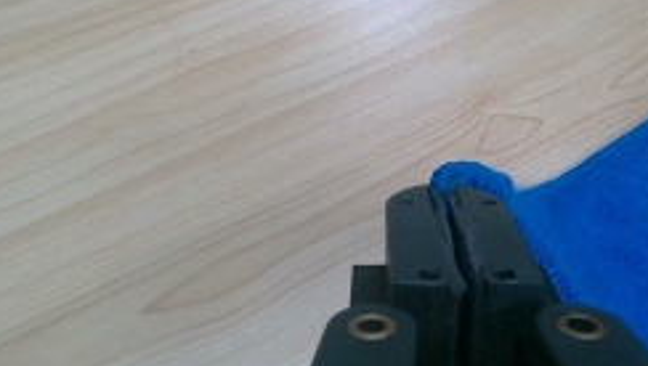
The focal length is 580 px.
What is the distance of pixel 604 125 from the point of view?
0.217 m

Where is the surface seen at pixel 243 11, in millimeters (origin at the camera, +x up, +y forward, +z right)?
(72, 249, -33)

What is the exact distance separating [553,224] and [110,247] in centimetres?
14.4

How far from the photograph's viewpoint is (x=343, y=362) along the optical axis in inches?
2.59

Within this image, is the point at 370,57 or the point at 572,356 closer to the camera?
the point at 572,356

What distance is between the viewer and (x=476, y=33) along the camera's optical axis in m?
0.244

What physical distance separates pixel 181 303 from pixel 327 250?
0.048 meters

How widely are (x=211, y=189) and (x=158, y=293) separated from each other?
1.56 inches

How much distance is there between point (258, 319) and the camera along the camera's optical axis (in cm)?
17.6

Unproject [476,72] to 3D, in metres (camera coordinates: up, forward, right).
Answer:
(0.045, 0.232, 0.063)

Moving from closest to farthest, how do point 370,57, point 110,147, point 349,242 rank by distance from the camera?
1. point 349,242
2. point 110,147
3. point 370,57

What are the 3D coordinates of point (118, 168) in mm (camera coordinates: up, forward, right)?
(5, 205, -70)

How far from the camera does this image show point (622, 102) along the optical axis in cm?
22.4

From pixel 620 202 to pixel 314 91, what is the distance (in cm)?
11.9

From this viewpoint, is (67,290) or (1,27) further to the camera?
(1,27)

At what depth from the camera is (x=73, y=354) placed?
17.0 cm

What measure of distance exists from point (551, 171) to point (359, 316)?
0.506 ft

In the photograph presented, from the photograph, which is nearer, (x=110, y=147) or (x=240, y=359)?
(x=240, y=359)

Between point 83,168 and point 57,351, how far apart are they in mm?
64

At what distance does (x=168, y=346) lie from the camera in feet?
0.562

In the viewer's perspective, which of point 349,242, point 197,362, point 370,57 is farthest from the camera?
point 370,57

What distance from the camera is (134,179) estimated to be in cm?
20.3

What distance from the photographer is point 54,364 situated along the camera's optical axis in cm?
16.9
